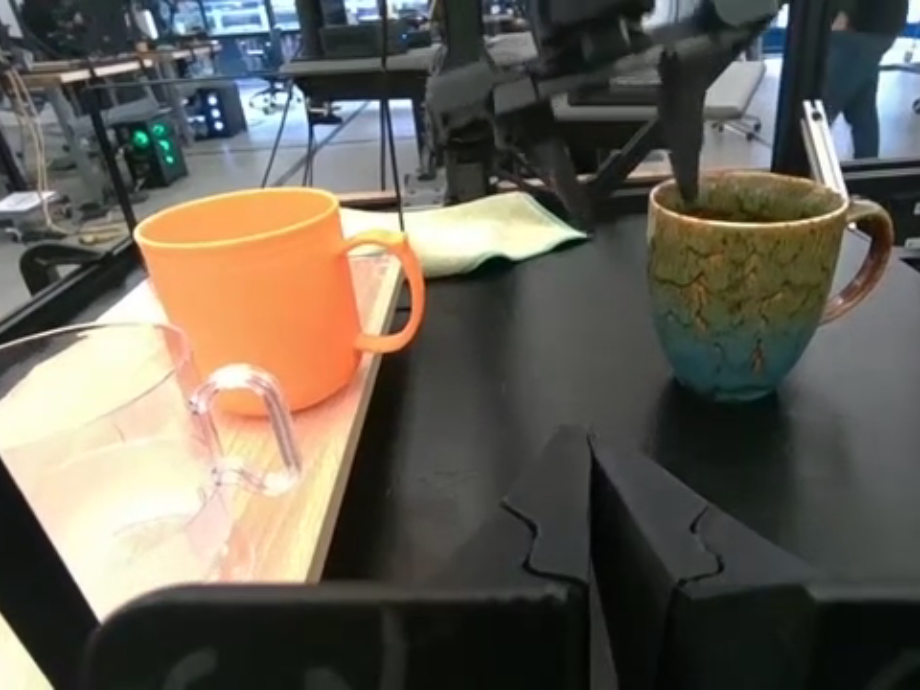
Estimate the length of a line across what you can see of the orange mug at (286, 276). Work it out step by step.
True size ≈ 10.6 cm
Opposite edges: (244, 192), (341, 386)
Apparent size = √((341 − 244)² + (386 − 192)²) = 217 px
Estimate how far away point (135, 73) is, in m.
3.62
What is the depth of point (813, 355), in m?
0.39
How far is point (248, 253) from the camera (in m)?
0.24
